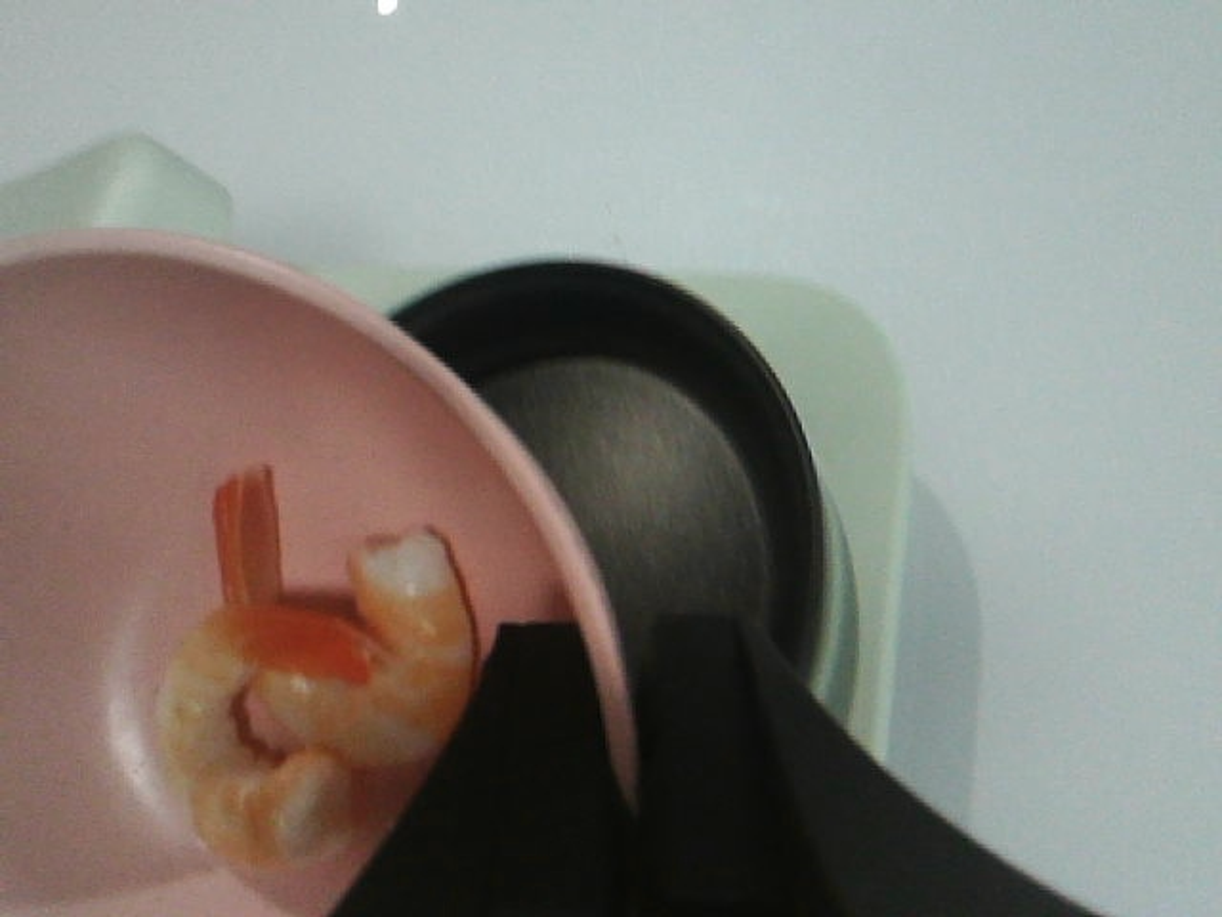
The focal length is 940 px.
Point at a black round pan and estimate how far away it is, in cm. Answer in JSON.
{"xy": [663, 428], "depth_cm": 25.1}
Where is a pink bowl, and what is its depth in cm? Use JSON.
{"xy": [172, 362], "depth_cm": 13.7}
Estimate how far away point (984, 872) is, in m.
0.067
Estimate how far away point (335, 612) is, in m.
0.158
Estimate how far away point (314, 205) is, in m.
0.405
